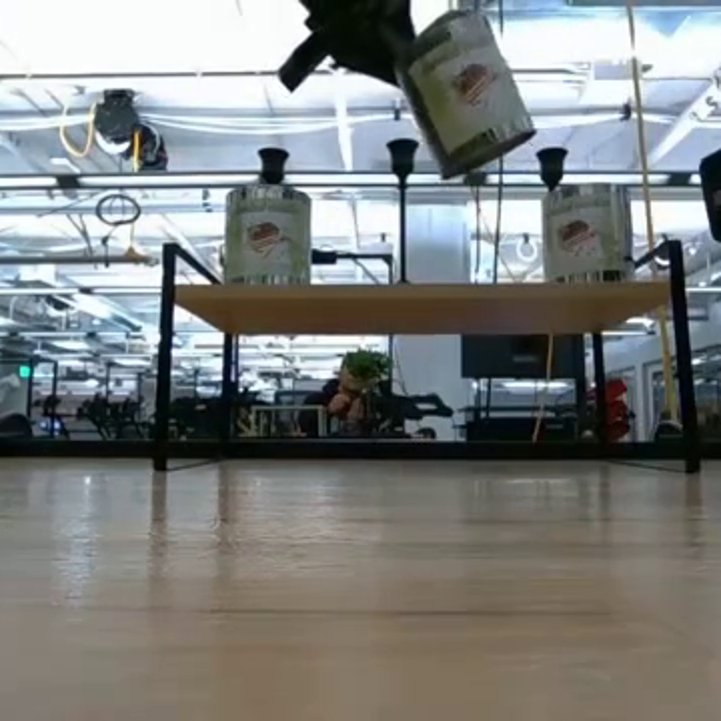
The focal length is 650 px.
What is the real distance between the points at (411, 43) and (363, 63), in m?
0.04
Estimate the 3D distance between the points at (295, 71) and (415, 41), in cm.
10.1
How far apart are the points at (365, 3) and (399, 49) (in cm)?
3.9
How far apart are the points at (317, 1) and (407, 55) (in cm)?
7.5
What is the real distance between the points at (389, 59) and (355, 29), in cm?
3.9
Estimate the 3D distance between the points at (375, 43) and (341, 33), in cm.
3.3
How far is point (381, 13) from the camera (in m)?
0.45
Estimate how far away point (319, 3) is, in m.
0.47
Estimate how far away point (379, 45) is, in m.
0.48
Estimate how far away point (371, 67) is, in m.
0.50
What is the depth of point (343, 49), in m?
0.50
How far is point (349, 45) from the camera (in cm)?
48.8
